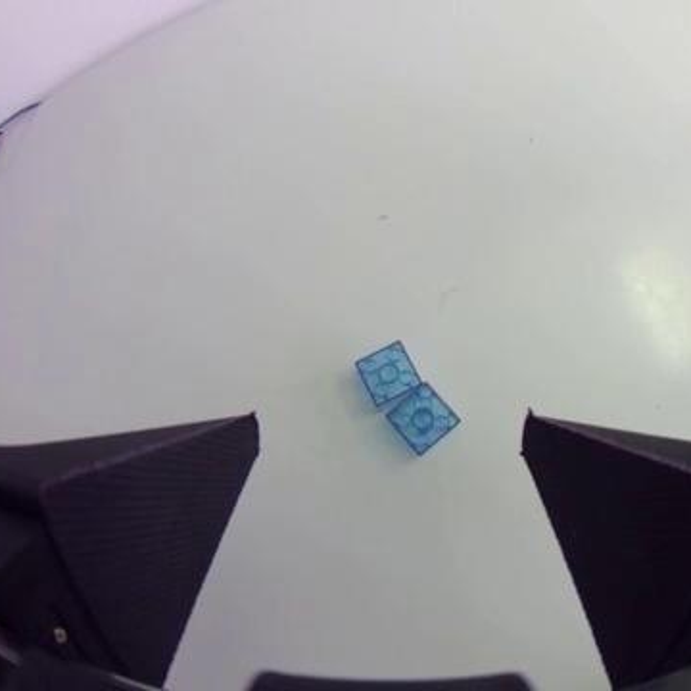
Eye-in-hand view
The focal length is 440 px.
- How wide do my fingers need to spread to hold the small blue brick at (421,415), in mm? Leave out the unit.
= 30
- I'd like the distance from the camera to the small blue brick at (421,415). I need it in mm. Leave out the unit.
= 250
